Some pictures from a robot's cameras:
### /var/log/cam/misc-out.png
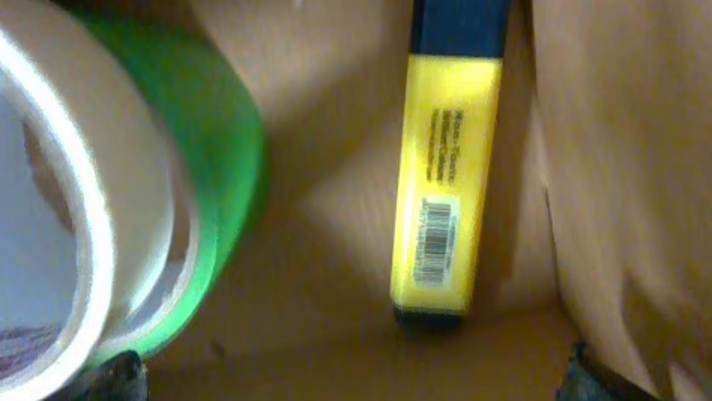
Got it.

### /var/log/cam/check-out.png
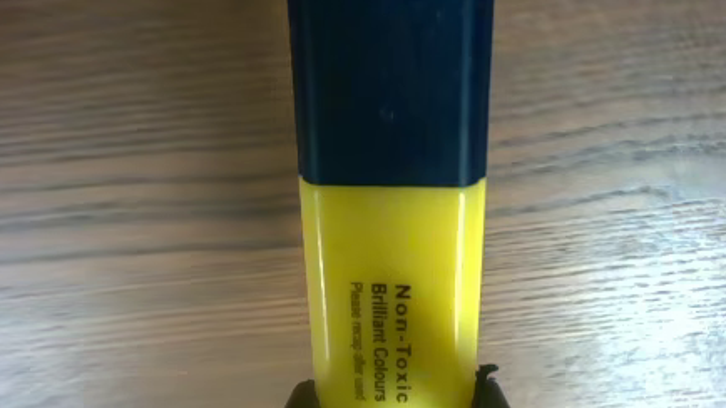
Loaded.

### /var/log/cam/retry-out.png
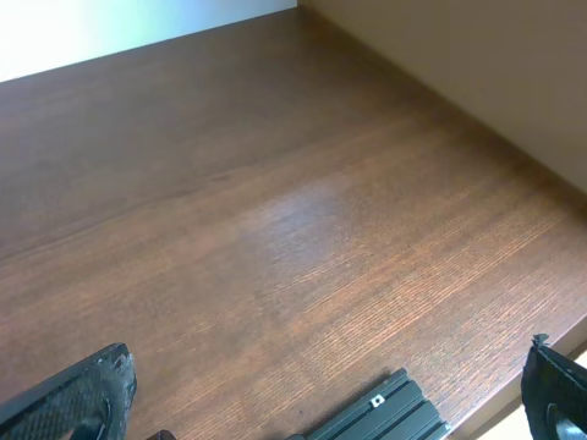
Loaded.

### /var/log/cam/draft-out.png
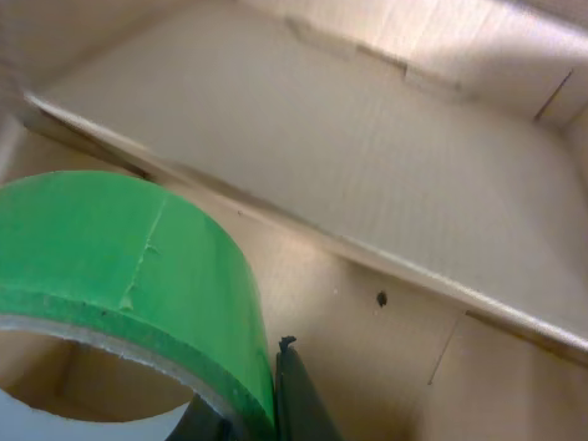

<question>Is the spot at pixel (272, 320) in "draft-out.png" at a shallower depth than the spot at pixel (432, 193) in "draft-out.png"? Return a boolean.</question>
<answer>false</answer>
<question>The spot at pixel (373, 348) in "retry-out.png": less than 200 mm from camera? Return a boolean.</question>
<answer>false</answer>
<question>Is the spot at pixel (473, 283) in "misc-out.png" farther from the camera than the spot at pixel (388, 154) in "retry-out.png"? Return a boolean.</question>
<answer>false</answer>
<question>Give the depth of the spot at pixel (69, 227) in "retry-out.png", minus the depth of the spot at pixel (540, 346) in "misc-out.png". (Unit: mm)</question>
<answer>341 mm</answer>
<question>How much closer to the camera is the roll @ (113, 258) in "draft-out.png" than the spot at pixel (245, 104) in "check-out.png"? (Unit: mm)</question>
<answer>69 mm</answer>
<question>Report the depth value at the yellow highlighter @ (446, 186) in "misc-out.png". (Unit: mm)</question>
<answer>141 mm</answer>
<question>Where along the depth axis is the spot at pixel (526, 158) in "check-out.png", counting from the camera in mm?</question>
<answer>133 mm</answer>
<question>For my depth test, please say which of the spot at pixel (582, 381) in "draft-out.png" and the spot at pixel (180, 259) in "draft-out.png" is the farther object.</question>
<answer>the spot at pixel (582, 381) in "draft-out.png"</answer>
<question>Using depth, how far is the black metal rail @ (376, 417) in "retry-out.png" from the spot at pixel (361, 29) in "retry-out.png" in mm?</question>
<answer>695 mm</answer>
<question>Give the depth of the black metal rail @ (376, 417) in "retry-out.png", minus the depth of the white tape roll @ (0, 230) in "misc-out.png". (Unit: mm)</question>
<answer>178 mm</answer>
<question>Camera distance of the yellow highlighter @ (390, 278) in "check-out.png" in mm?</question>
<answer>72 mm</answer>
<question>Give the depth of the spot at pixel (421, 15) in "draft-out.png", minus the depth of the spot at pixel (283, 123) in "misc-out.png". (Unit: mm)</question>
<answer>39 mm</answer>
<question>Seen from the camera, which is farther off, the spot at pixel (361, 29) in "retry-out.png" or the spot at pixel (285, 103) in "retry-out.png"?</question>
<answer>the spot at pixel (361, 29) in "retry-out.png"</answer>
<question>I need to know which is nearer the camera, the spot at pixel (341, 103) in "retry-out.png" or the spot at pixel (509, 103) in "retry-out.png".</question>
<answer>the spot at pixel (509, 103) in "retry-out.png"</answer>
